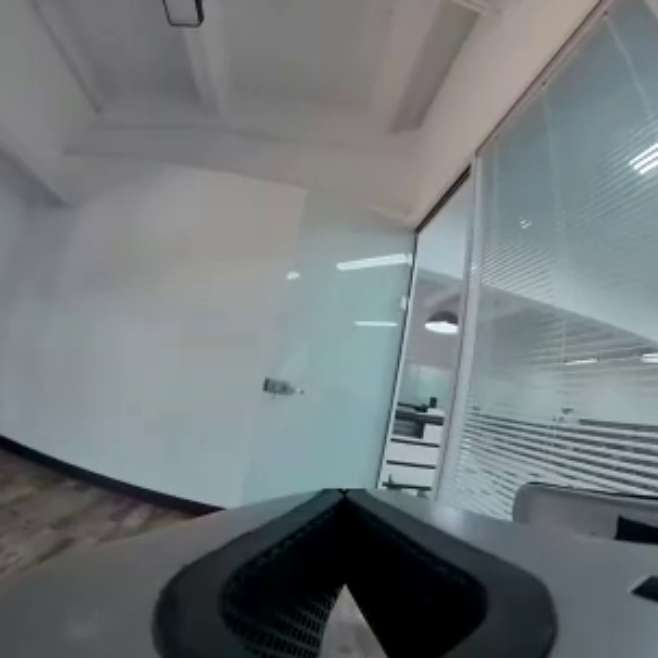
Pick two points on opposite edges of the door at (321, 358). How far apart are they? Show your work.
Actual span ~ 80.9 cm
Opposite edges: (275, 349), (394, 374)
Span in the image = sqrt((394 - 275)**2 + (374 - 349)**2) = 122 px
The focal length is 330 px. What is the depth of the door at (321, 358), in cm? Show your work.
Distance from the camera = focal length * actual span / span in the image = 330 * 80.9 / 122 = 218.8 cm
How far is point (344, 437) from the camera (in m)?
2.061
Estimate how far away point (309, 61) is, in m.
2.167
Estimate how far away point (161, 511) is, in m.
1.868
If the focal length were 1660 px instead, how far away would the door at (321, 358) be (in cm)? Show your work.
Distance from the camera = focal length * actual span / span in the image = 1660 * 80.9 / 122 = 1100.8 cm
